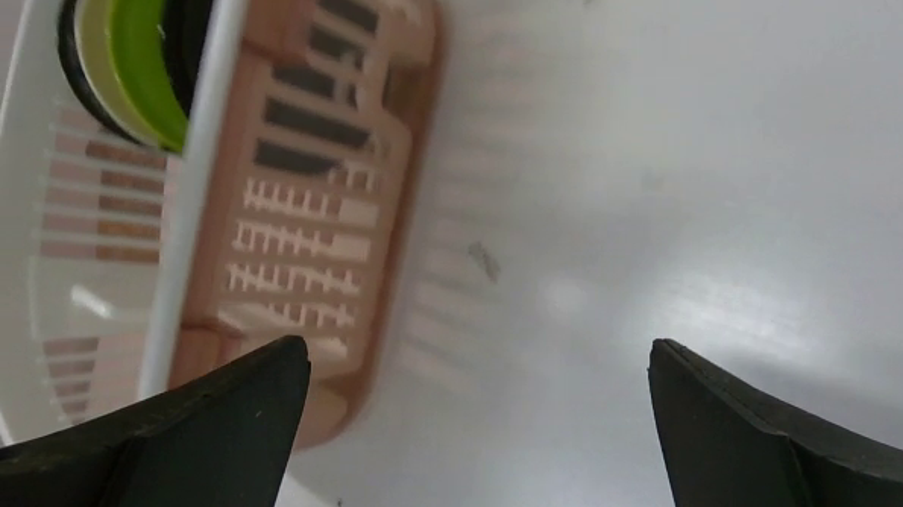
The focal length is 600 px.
How far would the fingers have to move in a straight line to touch the lime green plate at (137, 35)?
Options: 161 cm | 34 cm | 74 cm
Answer: 34 cm
